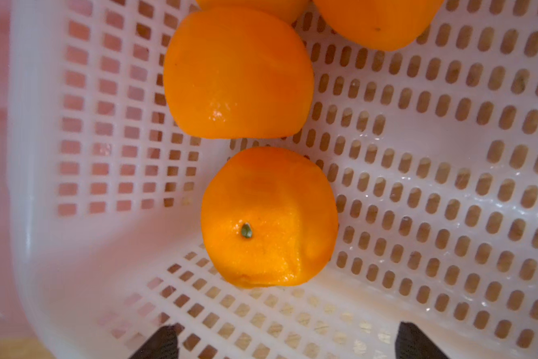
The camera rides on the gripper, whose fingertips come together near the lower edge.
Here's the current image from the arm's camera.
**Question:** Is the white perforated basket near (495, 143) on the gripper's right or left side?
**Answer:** right

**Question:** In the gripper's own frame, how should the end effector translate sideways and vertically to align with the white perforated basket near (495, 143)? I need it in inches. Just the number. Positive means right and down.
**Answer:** (4.0, -1.7)

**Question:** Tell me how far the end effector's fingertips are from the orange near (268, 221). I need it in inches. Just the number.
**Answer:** 1.9

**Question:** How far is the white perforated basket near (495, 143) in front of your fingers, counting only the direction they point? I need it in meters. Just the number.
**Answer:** 0.067

